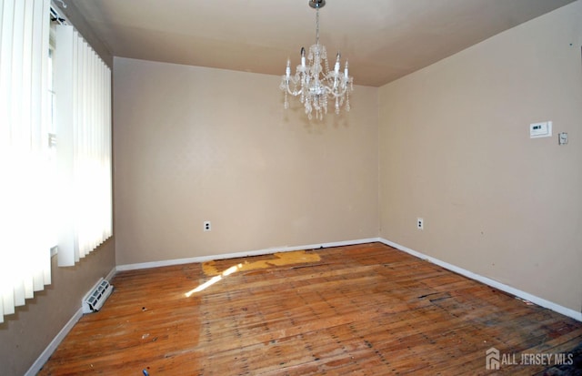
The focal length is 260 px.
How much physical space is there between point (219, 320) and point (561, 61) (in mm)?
3523

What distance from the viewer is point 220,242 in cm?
356

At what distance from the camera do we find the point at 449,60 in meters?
3.03

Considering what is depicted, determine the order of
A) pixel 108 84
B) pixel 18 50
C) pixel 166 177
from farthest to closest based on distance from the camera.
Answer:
pixel 166 177, pixel 108 84, pixel 18 50

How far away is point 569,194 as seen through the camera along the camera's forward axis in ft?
6.85

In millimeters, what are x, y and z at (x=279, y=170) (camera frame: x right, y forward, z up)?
(-167, 3783, 254)

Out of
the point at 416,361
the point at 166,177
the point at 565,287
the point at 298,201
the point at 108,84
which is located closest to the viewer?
the point at 416,361

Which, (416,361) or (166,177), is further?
(166,177)

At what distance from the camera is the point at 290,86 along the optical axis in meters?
3.59

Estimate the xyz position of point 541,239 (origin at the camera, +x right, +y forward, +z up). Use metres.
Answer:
(2.21, 2.28, -0.46)

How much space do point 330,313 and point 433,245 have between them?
75.0 inches

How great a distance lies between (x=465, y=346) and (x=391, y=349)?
0.52 metres

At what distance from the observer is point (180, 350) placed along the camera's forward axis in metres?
1.79

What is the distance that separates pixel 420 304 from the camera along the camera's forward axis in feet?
7.70

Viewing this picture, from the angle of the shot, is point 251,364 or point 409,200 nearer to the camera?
point 251,364

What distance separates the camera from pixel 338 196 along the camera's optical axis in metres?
4.11

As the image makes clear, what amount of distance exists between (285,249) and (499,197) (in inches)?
104

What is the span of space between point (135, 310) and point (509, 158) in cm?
376

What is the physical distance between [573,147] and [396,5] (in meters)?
1.80

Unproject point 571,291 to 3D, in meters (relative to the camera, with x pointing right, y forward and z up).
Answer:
(2.28, 2.09, -0.84)

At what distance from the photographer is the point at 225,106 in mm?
3500

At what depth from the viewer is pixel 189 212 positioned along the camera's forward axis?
3412 millimetres

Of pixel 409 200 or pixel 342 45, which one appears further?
pixel 409 200
